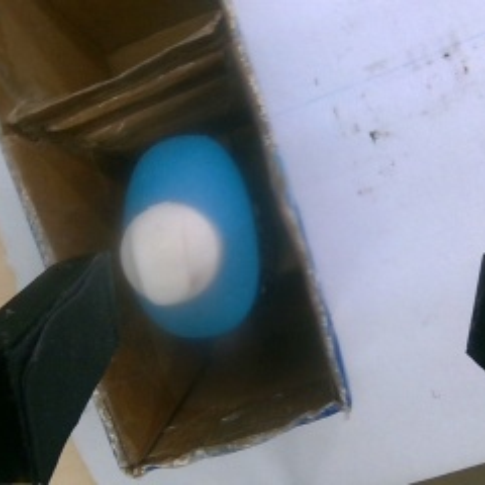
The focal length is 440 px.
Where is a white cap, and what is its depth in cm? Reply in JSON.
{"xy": [172, 241], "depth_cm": 13.6}
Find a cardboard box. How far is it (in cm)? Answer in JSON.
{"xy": [73, 116], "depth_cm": 20.7}
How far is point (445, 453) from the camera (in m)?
0.33
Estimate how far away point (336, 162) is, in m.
0.33
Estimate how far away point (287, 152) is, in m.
0.33
